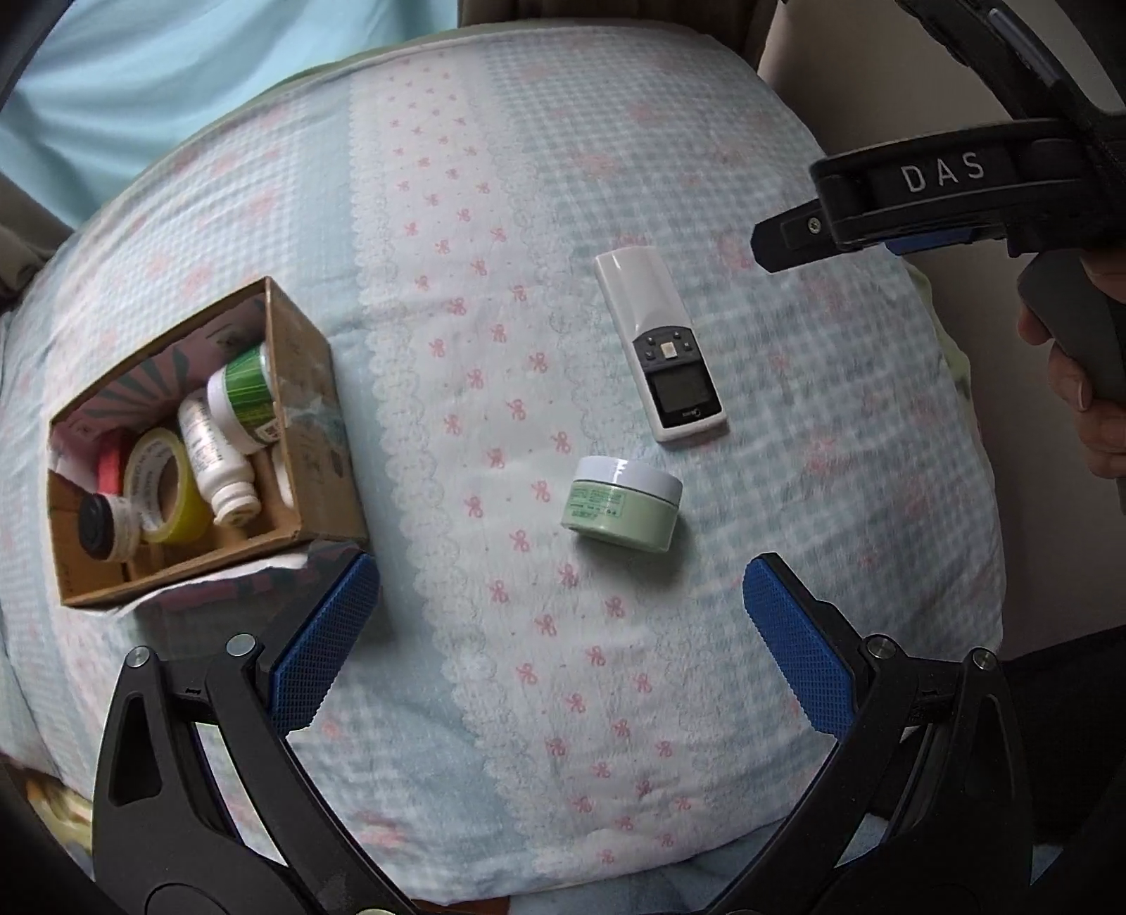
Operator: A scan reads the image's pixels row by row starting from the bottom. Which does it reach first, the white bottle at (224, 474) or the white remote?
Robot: the white bottle
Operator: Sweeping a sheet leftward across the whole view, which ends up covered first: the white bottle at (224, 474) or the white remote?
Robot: the white remote
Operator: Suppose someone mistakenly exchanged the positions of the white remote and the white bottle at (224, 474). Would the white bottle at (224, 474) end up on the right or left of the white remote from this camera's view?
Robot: right
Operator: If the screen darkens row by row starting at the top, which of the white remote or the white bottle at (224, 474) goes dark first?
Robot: the white remote
